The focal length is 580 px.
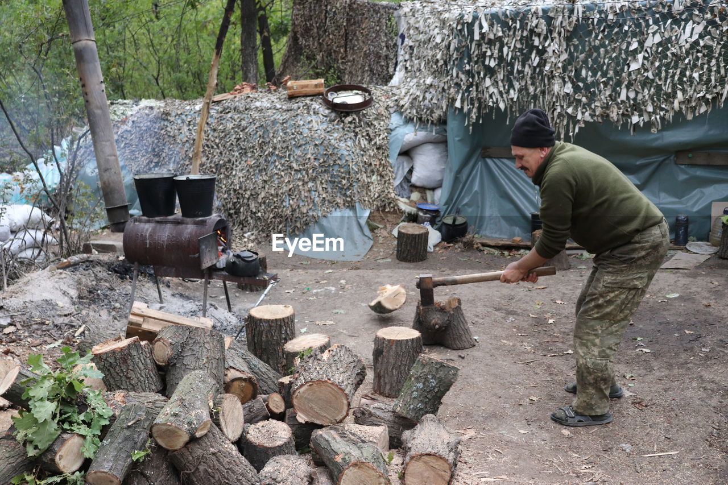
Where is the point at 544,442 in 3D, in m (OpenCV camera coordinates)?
(1.22, 1.35, 3.95)

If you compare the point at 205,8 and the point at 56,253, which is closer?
the point at 56,253

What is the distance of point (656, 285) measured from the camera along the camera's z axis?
23.4 feet

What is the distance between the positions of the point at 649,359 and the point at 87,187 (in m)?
7.70

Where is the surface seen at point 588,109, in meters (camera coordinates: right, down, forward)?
(3.23, -1.92, 8.40)

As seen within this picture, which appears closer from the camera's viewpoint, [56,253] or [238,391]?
[238,391]

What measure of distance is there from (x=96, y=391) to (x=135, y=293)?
12.2 feet

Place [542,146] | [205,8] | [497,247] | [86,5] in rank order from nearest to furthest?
[542,146]
[86,5]
[497,247]
[205,8]

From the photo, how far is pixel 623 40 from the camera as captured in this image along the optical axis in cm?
802

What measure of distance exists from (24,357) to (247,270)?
83.8 inches

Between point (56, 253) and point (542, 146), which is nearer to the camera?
point (542, 146)

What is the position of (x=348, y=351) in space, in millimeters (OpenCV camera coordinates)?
(-111, 771, 4137)

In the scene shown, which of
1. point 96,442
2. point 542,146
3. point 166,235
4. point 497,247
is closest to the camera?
point 96,442

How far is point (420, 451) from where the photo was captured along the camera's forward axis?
10.7 feet

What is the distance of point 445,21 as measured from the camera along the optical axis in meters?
8.98

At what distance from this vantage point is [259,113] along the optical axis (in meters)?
10.8

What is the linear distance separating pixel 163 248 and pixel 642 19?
6.86 metres

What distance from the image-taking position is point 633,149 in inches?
349

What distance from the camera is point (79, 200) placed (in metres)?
8.55

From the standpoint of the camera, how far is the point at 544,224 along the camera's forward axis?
13.0 ft

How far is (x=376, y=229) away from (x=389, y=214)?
0.44m

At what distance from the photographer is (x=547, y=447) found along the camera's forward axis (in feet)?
12.7

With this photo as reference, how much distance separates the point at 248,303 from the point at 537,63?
17.4ft
